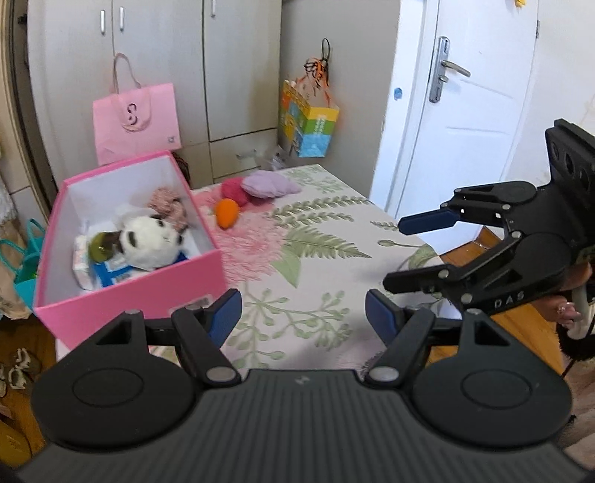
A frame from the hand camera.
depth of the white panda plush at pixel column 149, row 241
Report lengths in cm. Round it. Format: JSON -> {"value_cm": 30}
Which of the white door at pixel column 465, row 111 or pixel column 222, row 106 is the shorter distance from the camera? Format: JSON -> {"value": "white door at pixel column 465, row 111"}
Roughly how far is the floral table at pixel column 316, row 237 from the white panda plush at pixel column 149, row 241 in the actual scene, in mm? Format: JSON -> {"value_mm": 253}
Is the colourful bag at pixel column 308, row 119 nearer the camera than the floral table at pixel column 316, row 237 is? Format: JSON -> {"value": false}
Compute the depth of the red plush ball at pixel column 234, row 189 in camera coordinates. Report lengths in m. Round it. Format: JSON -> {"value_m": 0.48}
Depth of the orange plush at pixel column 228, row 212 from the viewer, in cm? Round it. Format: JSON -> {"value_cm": 44}
